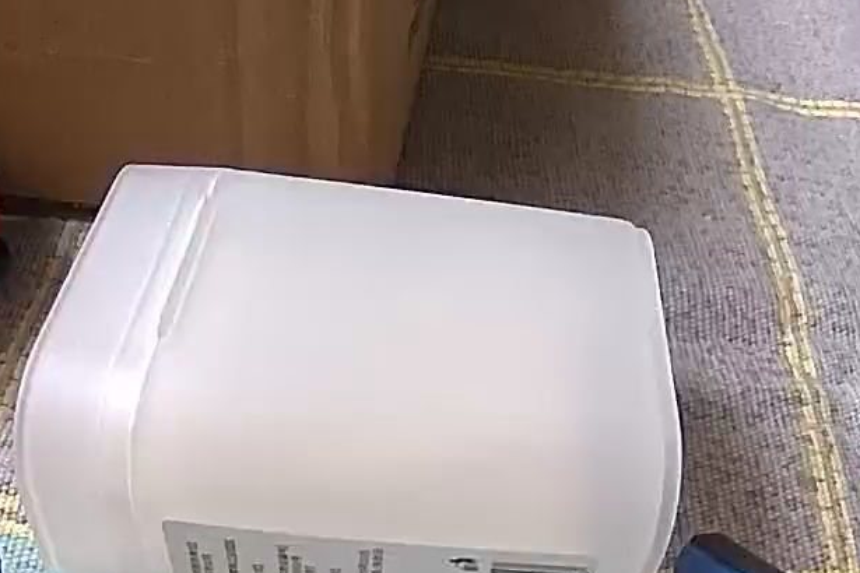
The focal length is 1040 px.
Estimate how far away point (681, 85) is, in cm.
26.6
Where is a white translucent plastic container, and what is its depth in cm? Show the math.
Pixel: (361, 403)
Endpoints: (23, 365), (681, 441)
Size in the image = √((681 - 23)² + (441 - 365)²) = 662 px
Actual size ≈ 8.3 cm
Depth = focal length × actual size / size in the image = 1040 × 8.3 / 662 = 13.0 cm
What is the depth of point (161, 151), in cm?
19.5
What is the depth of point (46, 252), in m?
0.207
